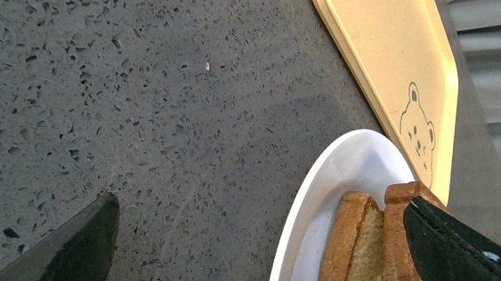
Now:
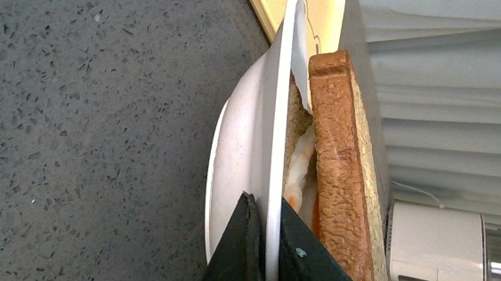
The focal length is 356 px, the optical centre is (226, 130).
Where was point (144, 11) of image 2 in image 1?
[280, 112]
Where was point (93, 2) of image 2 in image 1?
[246, 109]
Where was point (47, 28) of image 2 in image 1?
[216, 131]
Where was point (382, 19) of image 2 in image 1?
out of view
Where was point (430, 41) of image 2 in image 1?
out of view
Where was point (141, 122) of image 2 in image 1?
[276, 207]
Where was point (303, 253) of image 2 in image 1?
on the gripper
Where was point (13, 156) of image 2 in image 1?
[188, 232]
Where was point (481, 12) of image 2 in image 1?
out of view
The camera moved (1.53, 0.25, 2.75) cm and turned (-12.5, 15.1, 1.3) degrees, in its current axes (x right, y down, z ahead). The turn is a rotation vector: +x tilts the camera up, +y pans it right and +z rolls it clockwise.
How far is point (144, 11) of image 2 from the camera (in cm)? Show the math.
Match in image 1: (280, 112)
Lens distortion: small
Without the rotation = (280, 112) rotated by (12.5, -15.1, -1.3) degrees = (184, 32)
Parallax in x = 184 - 144 = 40 px
Pixels from centre = 184 - 226 = -42 px
Depth = (focal length * move right - pixels from centre * move ahead) / parallax = (356 * 1.53 - (-42) * 2.75) / 40 = (544.68 - (-115.5)) / 40 = 660.18 / 40 = 16.5 cm
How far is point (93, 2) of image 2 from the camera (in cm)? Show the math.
Match in image 1: (246, 109)
Lens distortion: small
Without the rotation = (246, 109) rotated by (12.5, -15.1, -1.3) degrees = (148, 28)
Parallax in x = 148 - 93 = 55 px
Pixels from centre = 148 - 226 = -78 px
Depth = (focal length * move right - pixels from centre * move ahead) / parallax = (356 * 1.53 - (-78) * 2.75) / 55 = (544.68 - (-214.5)) / 55 = 759.18 / 55 = 13.8 cm
